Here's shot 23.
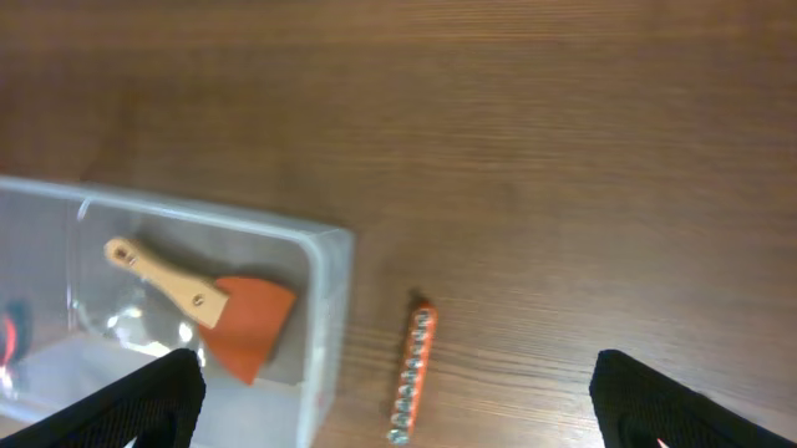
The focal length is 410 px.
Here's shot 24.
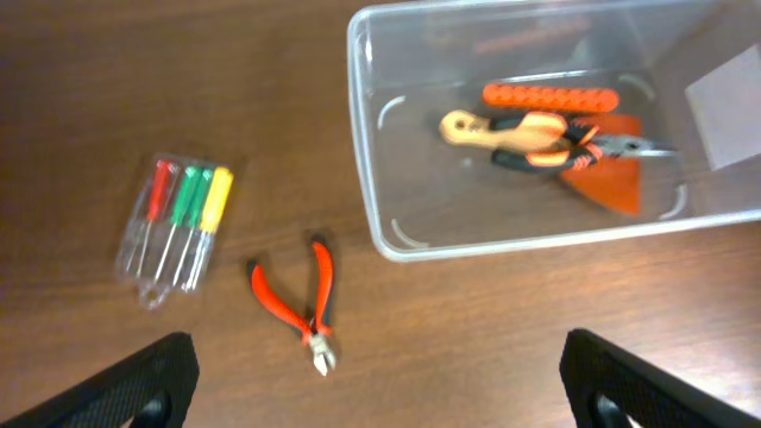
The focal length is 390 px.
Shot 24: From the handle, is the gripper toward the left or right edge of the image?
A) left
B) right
B
